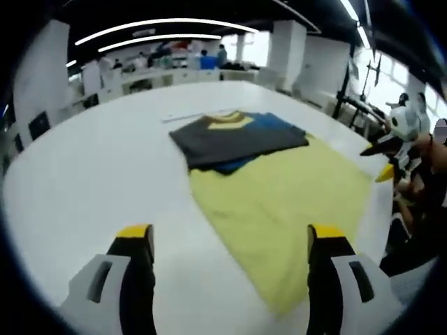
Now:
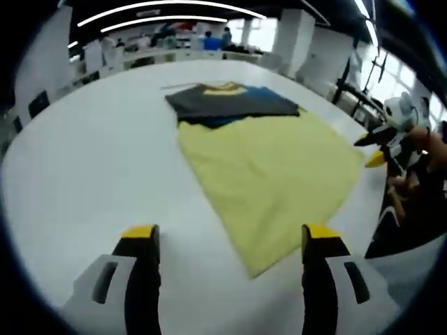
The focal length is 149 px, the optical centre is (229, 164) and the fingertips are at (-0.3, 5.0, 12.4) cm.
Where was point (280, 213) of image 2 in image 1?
[299, 259]
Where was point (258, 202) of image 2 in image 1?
[279, 253]
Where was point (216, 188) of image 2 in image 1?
[239, 245]
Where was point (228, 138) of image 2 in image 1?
[242, 184]
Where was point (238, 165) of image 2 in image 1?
[256, 217]
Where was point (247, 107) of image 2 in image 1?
[257, 143]
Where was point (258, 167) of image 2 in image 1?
[275, 215]
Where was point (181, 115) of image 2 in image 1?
[191, 161]
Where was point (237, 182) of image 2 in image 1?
[258, 237]
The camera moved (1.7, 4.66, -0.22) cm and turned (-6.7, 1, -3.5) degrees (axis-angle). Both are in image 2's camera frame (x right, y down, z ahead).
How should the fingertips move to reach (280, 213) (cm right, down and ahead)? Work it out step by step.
In image 1: (299, 259)
Lens distortion: too large to triangulate
Depth by eye ≈ 14.3 cm
Right of the camera ≈ 5.4 cm
Down from the camera ≈ 5.1 cm
From the fingertips = (right, down, depth) − fingertips = (5.4, 5.1, 14.3) − (-0.3, 5.0, 12.4) = (5.7, 0.1, 1.9) cm
Would the fingertips close on that exact spot? no
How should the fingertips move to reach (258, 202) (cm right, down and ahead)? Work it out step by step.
In image 1: (279, 253)
Lens distortion: too large to triangulate
Depth by eye ≈ 15.1 cm
Right of the camera ≈ 3.1 cm
Down from the camera ≈ 4.0 cm
From the fingertips = (right, down, depth) − fingertips = (3.1, 4.0, 15.1) − (-0.3, 5.0, 12.4) = (3.4, -1.0, 2.7) cm
Would the fingertips close on that exact spot? no
